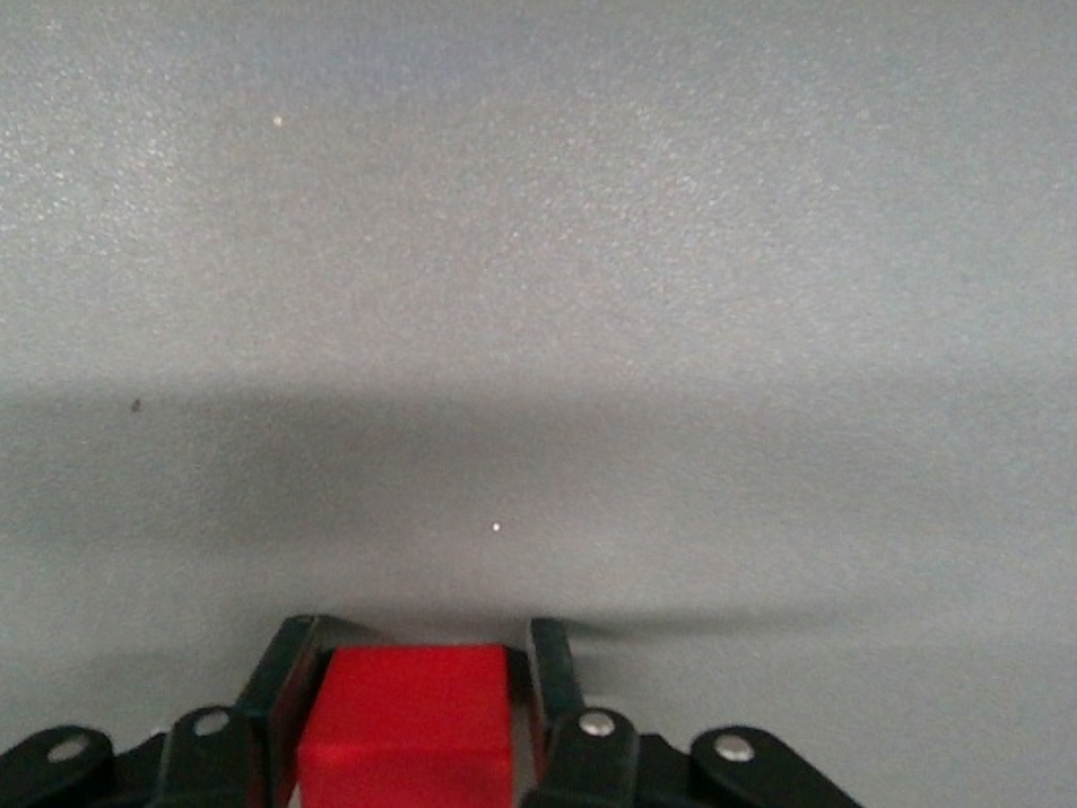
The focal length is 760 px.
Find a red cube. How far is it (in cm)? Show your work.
Location: (403, 756)
Edges: (299, 758), (511, 758)
Apparent span = 511 - 299 = 212 px
Actual span ~ 3.4 cm
Depth = focal length * actual span / apparent span = 760 * 3.4 / 212 = 12.2 cm
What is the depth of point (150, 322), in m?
0.146
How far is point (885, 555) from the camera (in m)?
0.151
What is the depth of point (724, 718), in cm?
15.6
